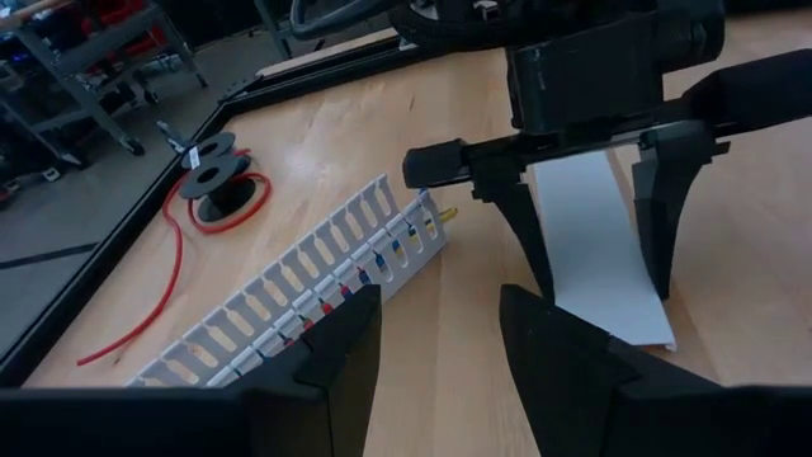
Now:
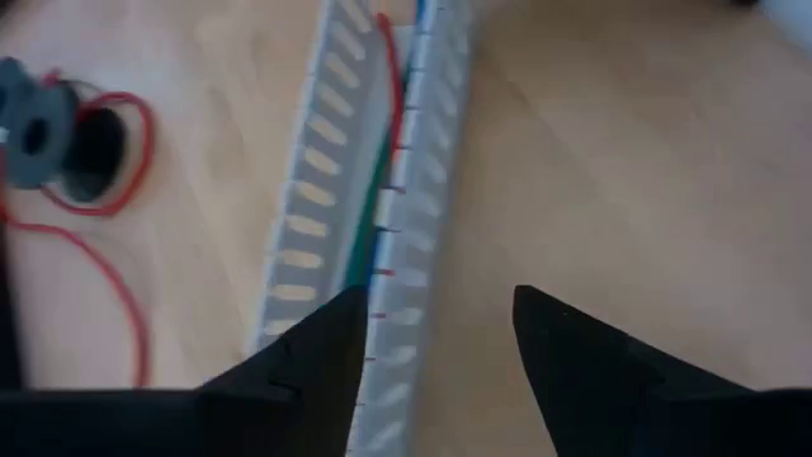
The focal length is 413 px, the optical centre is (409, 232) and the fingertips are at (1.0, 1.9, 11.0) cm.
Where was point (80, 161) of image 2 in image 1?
[216, 200]
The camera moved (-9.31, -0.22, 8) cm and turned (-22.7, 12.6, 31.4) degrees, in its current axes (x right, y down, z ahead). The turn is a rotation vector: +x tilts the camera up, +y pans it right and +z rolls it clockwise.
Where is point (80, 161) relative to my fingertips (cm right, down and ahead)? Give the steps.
Same point in image 1: (216, 200)
Lens distortion: small, but the parallax is too slight for a reliable depth
Depth ~ 25.6 cm
Right of the camera ~ -20.7 cm
Down from the camera ~ -4.4 cm
From the fingertips = (right, down, depth) - fingertips = (-20.7, -4.4, 25.6) - (1.0, 1.9, 11.0) = (-21.7, -6.3, 14.6) cm
Would closing now pinch that exact spot? no
